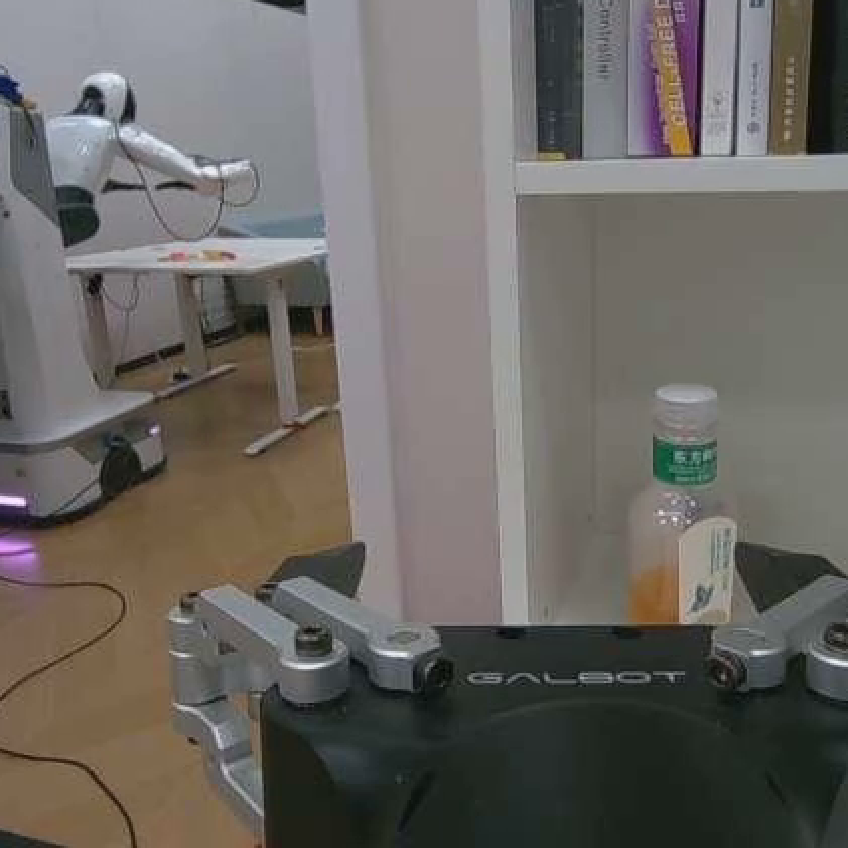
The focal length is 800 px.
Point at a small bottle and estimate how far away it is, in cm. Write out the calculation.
Pixel: (679, 496)
Opposite edges: (633, 502), (724, 507)
Size in pixels = sqrt((724 - 633)^2 + (507 - 502)^2) = 91 px
True size ≈ 5.4 cm
Depth = focal length * true size / size in pixels = 800 * 5.4 / 91 = 47.5 cm
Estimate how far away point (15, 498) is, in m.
2.31
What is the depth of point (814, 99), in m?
0.43
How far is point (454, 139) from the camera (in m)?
0.66
